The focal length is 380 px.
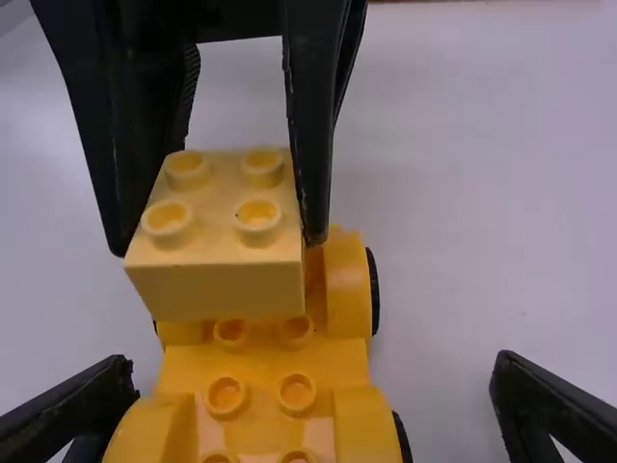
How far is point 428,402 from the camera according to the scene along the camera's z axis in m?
0.10

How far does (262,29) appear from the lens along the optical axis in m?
0.12

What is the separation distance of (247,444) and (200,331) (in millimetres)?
29

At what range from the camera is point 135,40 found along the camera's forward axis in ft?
0.32

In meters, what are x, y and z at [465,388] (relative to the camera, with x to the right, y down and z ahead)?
(0.045, 0.044, 0.108)

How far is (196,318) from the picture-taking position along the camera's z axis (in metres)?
0.08

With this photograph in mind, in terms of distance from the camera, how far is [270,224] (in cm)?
6.9

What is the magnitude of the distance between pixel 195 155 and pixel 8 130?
0.653ft

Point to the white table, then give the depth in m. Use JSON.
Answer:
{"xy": [483, 192], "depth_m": 0.164}

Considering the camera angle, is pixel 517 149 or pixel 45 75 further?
pixel 45 75

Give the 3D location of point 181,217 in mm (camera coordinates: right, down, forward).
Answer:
(-25, -4, 74)

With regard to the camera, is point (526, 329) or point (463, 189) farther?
point (463, 189)

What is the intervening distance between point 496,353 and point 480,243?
4.5 cm

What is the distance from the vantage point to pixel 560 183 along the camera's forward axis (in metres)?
0.17

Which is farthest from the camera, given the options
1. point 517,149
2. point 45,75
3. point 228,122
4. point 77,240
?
point 45,75

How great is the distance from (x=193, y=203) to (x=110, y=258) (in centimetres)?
8.7

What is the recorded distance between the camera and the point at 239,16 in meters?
0.12

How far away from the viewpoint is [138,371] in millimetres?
114
